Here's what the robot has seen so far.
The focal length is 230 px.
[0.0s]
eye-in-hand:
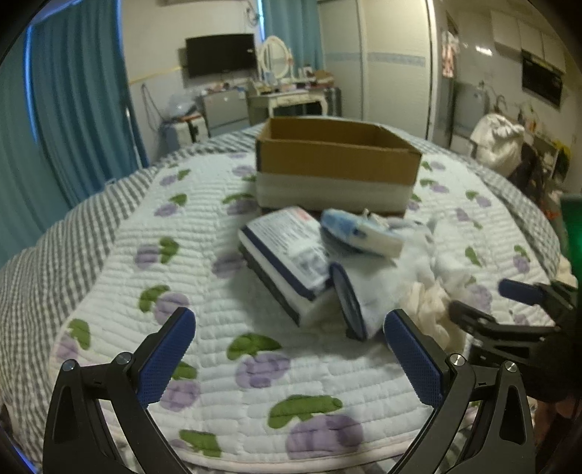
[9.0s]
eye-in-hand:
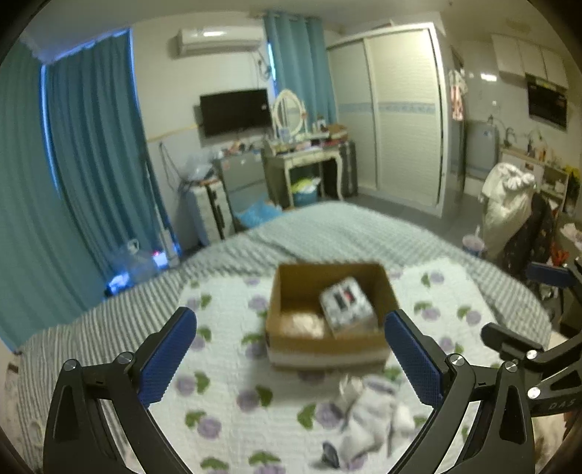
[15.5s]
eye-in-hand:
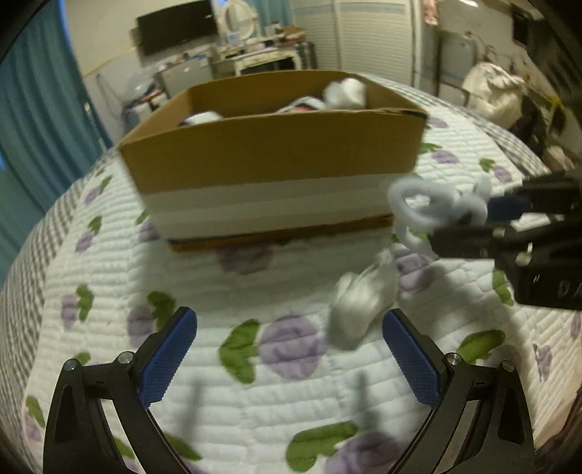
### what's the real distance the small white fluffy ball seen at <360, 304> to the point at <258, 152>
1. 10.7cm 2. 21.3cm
1.

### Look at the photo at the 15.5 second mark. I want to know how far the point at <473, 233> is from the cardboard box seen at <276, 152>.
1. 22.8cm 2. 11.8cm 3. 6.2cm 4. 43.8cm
2.

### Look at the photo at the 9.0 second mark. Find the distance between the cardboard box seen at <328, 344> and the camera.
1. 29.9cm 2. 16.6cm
1.

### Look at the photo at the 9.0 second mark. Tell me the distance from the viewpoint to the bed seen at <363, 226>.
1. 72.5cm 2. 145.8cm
1.

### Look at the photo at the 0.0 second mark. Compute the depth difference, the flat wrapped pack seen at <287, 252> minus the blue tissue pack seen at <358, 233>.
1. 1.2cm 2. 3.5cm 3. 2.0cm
2.

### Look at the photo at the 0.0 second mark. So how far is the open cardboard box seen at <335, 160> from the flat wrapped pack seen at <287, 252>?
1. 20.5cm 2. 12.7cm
2.

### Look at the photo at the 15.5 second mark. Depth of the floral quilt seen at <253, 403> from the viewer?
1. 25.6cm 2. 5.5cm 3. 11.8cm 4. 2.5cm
3.

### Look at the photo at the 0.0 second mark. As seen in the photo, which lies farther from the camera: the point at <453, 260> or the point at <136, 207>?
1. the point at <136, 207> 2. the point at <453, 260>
1.

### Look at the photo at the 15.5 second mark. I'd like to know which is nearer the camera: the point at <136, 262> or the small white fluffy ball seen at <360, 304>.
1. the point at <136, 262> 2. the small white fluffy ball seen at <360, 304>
2.

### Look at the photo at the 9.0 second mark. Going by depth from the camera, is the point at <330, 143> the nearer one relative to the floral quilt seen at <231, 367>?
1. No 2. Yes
1.

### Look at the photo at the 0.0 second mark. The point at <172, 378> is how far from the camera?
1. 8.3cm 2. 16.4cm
2.

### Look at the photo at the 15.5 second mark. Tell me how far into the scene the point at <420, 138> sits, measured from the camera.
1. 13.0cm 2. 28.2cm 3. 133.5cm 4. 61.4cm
1.

